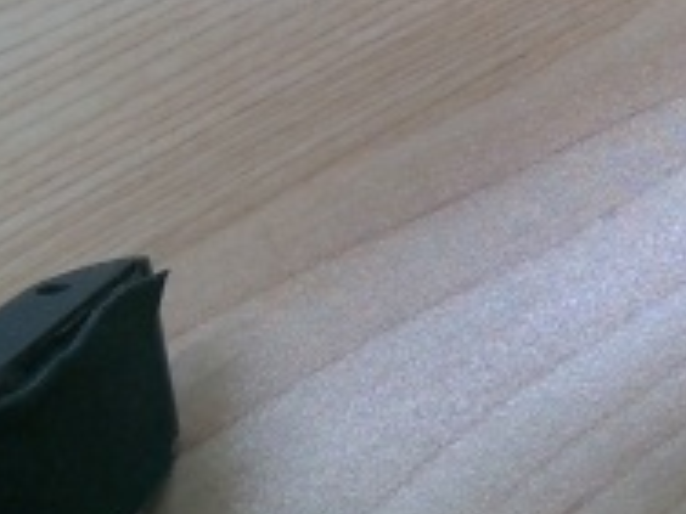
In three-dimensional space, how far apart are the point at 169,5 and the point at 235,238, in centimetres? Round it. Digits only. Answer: 4
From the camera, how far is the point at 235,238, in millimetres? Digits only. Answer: 112
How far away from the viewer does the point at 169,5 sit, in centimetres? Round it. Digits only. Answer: 13
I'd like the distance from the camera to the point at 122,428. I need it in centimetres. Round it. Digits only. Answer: 8
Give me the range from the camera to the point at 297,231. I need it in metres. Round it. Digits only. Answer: 0.11
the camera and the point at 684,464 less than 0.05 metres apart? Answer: No
